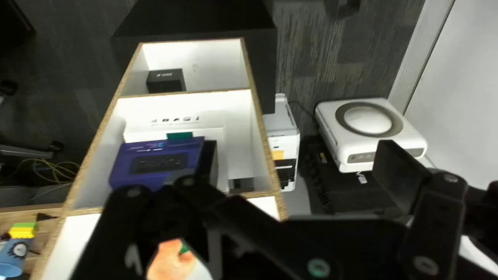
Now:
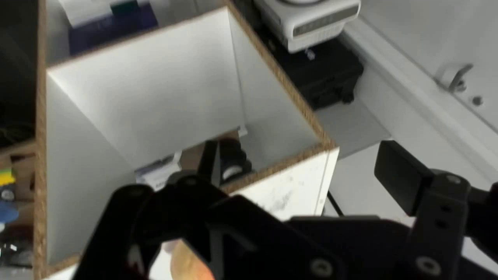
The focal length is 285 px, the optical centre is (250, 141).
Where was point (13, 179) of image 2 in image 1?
[32, 235]
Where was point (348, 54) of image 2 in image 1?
hidden
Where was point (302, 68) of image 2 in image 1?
[350, 191]
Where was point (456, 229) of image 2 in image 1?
on the gripper
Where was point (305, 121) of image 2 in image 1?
out of view
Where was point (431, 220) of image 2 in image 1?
on the gripper
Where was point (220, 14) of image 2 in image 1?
[263, 193]
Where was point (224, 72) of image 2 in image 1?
hidden
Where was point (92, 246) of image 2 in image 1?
on the gripper
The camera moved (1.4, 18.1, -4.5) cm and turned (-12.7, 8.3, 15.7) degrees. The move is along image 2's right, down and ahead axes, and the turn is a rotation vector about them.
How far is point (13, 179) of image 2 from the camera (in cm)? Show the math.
Match in image 1: (32, 235)
Lens distortion: small
With the camera's turn undone = (32, 235) rotated by (12.7, -8.3, -15.7) degrees = (7, 239)
Shift in y = 239 - 179 = 60 px
Pixels from centre = 239 - 141 = 98 px
Depth = (focal length · move down - pixels from centre · move ahead) / shift = (285 · 18.1 - 98 · (-4.5)) / 60 = (5158.5 - (-441)) / 60 = 5599.5 / 60 = 93.3 cm
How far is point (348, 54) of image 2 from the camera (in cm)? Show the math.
Match in image 1: hidden, so can't triangulate
Depth by eye ≈ 135.7 cm
